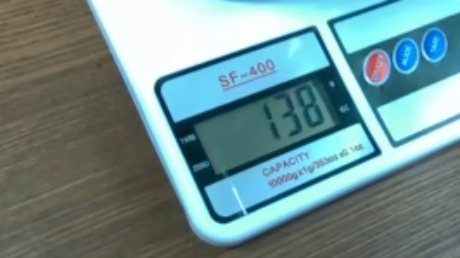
<question>How much does the display measure along its longest side? I need it in centimetres. A rough figure will do. Digits only.</question>
<answer>5</answer>
<question>Find the distance between the scale and the camera. I need it in centimetres. A rough figure will do. Digits only.</question>
<answer>21</answer>
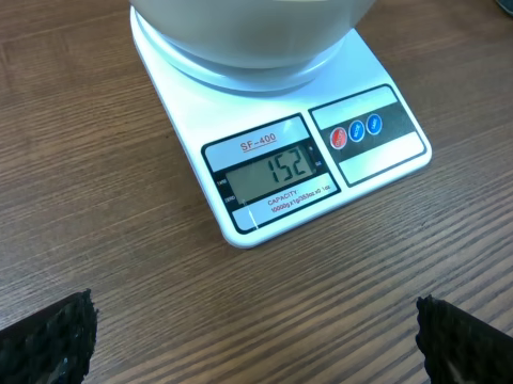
<question>Find the distance between the scale and the camera. I need it in centimetres. A rough figure will do. Digits only.</question>
<answer>21</answer>
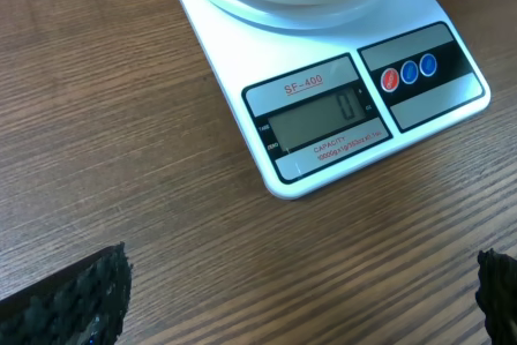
<question>Find the distance between the scale and the camera. I need it in centimetres. A rough figure will do. Digits only.</question>
<answer>21</answer>
